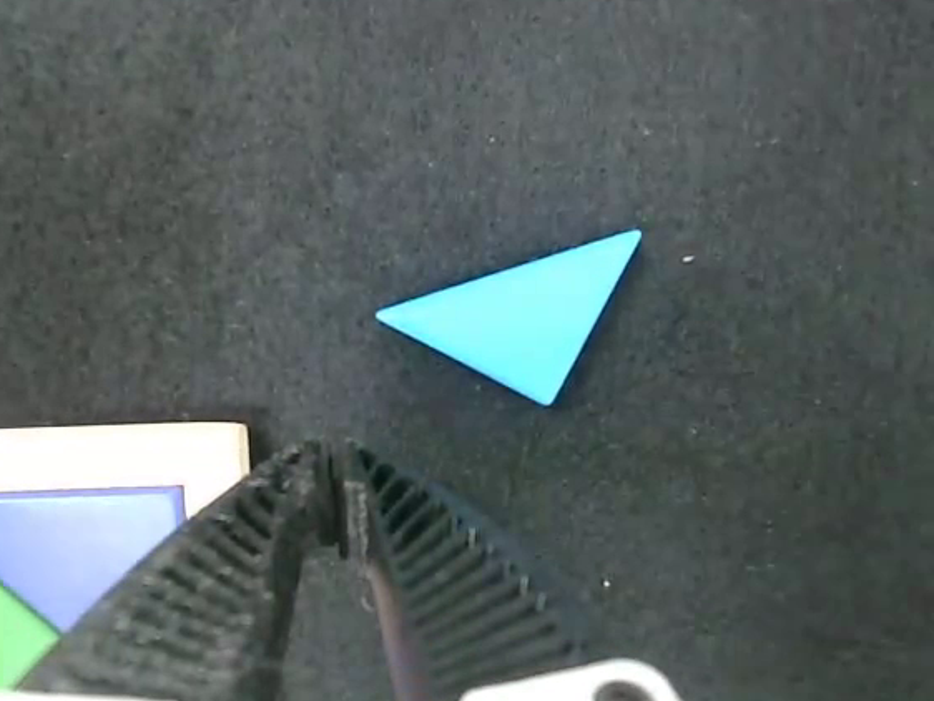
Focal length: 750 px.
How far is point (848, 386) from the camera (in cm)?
14.0
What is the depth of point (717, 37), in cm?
13.2
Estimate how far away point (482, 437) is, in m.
0.14
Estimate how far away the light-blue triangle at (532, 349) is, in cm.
13.3
